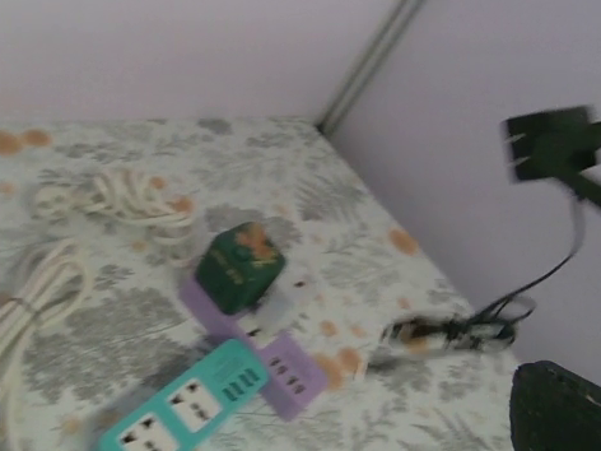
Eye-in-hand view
To avoid the plug @ <154, 437>, the gripper should sidestep right.
the on-screen vertical direction for getting the plug @ <154, 437> to the green cube @ <241, 265> is up
